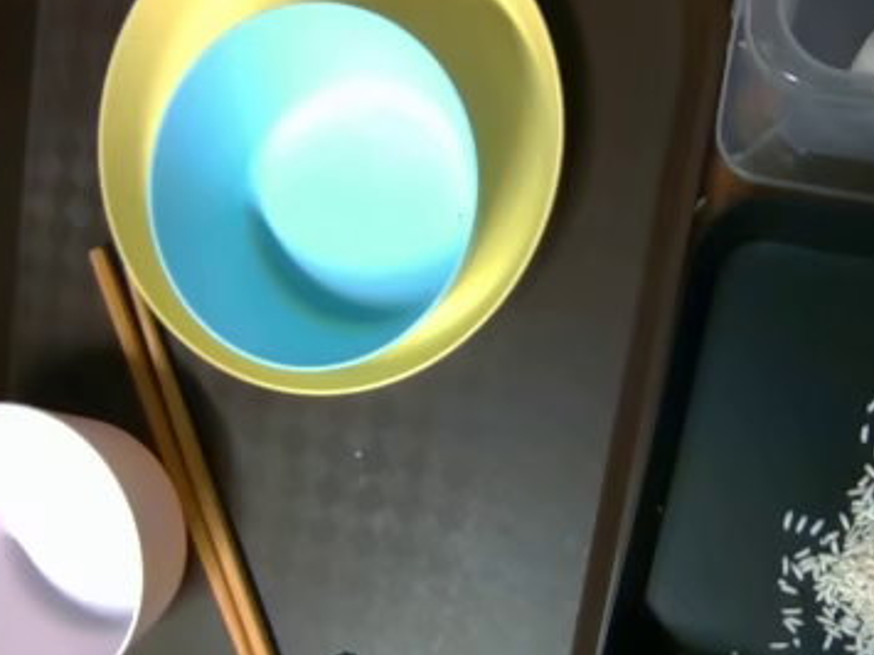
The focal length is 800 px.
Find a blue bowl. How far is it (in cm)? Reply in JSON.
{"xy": [316, 161], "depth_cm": 30.9}
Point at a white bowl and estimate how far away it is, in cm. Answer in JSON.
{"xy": [38, 515], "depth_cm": 35.9}
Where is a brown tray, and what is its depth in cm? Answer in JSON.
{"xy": [409, 493], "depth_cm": 31.9}
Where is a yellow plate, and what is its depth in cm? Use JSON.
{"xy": [481, 30], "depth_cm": 28.9}
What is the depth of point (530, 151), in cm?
28.5
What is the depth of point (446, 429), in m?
0.312
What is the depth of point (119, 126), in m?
0.313
